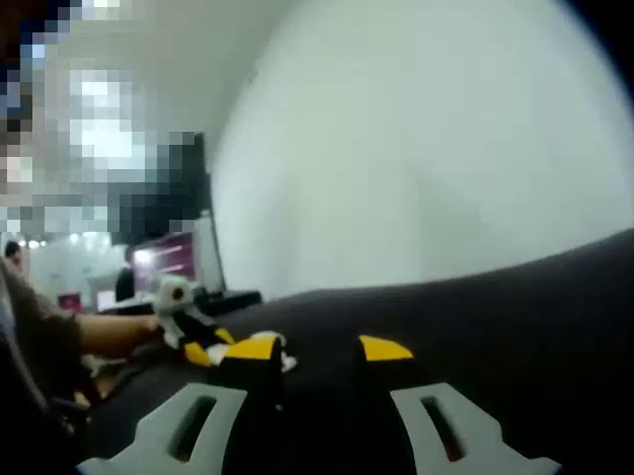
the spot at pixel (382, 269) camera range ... 621 mm
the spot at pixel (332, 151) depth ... 699 mm
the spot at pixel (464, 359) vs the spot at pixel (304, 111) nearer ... the spot at pixel (464, 359)
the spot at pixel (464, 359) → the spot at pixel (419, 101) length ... 542 mm
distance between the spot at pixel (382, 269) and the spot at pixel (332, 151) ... 427 mm
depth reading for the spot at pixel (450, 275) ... 445 mm
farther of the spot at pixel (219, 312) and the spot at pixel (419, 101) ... the spot at pixel (219, 312)
